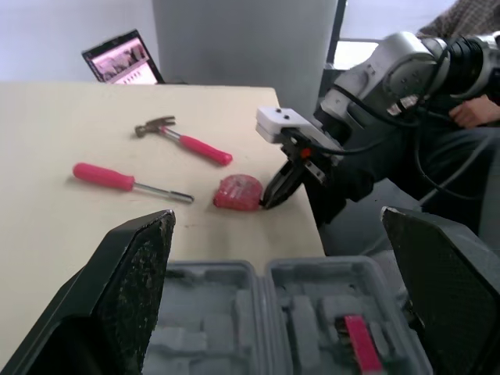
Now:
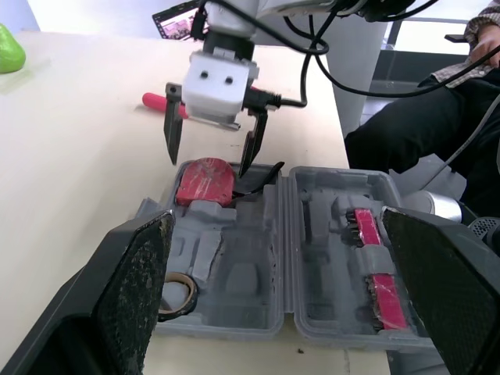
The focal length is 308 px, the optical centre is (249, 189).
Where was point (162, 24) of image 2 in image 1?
[94, 62]
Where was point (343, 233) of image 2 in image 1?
[335, 351]
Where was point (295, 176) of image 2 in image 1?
[271, 274]
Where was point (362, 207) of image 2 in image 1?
[353, 312]
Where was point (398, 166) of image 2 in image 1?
[354, 195]
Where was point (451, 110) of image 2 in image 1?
[398, 137]
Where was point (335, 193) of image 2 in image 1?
[317, 288]
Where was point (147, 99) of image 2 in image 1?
[79, 171]
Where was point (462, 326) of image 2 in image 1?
on the gripper
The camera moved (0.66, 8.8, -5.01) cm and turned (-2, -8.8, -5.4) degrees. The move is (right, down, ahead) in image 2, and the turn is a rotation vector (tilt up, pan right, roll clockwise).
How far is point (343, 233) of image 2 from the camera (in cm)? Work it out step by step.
In image 1: (335, 351)
Lens distortion: small
With the camera's turn undone = (335, 351) rotated by (2, 8.8, 5.4) degrees = (370, 355)
Parallax in y = 355 - 233 = 122 px
Pixels from centre = 355 - 189 = 166 px
Depth = (focal length * move down - pixels from centre * move ahead) / parallax = (308 * 8.8 - 166 * (-5.01)) / 122 = (2710.4 - (-831.66)) / 122 = 3542.06 / 122 = 29.0 cm
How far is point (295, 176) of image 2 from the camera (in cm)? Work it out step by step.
In image 1: (271, 274)
Lens distortion: small
With the camera's turn undone = (271, 274) rotated by (2, 8.8, 5.4) degrees = (311, 268)
Parallax in y = 268 - 176 = 92 px
Pixels from centre = 268 - 189 = 79 px
Depth = (focal length * move down - pixels from centre * move ahead) / parallax = (308 * 8.8 - 79 * (-5.01)) / 92 = (2710.4 - (-395.79)) / 92 = 3106.19 / 92 = 33.8 cm
